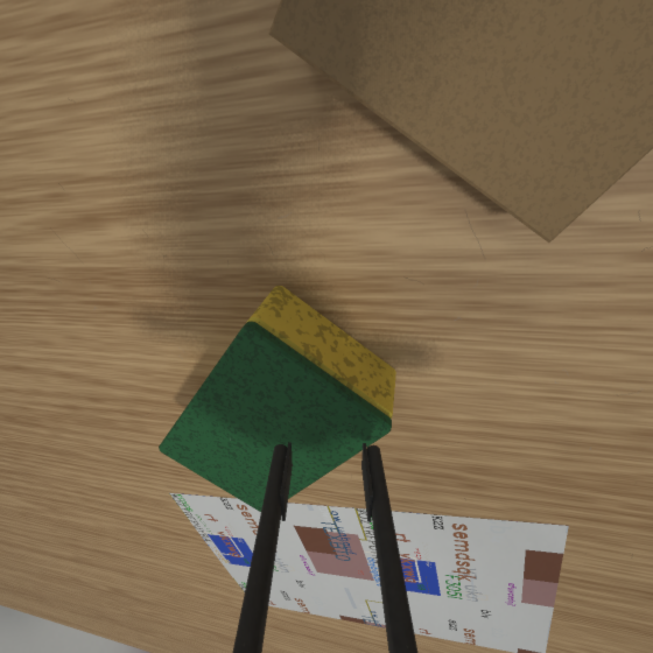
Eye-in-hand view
estimated 3D distance, the sponge at (283, 401) to pixel (432, 290) ... 3 inches
pixel (280, 142) depth (from camera) ... 5 inches
camera-nearest of the sponge at (283, 401) and pixel (202, 508) ... the sponge at (283, 401)
line length pixel (280, 142) to pixel (278, 418) ... 4 inches
Euclidean pixel (272, 133)–pixel (639, 260) ... 5 inches
deeper of pixel (278, 418) and pixel (272, 133) ... pixel (278, 418)
